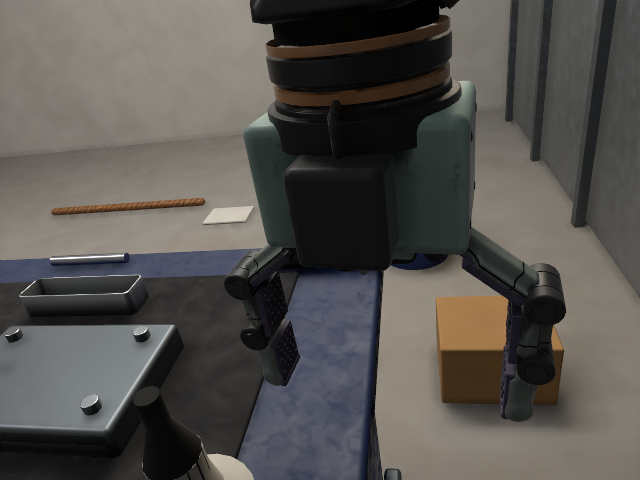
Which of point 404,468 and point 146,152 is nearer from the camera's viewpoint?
point 404,468

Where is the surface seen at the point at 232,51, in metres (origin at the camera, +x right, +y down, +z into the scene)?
(-0.829, -1.787, 4.520)

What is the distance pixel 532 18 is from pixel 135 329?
3.598 metres

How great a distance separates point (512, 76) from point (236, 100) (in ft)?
8.375

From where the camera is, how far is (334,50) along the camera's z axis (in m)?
0.138

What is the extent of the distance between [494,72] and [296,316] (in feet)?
13.686

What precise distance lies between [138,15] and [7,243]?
8.148ft

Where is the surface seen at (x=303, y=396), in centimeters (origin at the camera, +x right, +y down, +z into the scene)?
(-2.2, 20.4, 62.2)

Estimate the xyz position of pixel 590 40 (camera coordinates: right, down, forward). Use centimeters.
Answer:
(130.6, -96.3, 230.2)

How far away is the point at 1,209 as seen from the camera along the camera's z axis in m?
3.938

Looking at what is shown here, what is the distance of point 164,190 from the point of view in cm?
378.5

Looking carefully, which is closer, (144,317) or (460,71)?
(144,317)

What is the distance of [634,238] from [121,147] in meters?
4.788

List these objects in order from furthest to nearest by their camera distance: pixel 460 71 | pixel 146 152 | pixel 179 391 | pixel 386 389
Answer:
1. pixel 146 152
2. pixel 460 71
3. pixel 386 389
4. pixel 179 391

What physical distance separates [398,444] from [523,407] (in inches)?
55.46

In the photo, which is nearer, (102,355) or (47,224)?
(102,355)

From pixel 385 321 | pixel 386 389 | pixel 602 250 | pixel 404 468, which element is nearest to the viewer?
pixel 404 468

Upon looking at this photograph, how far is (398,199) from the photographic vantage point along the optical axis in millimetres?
162

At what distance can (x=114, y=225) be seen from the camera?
3314 millimetres

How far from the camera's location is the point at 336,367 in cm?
65.9

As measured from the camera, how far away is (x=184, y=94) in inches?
189.02

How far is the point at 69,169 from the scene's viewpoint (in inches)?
184.43

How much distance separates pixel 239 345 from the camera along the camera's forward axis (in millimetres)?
720
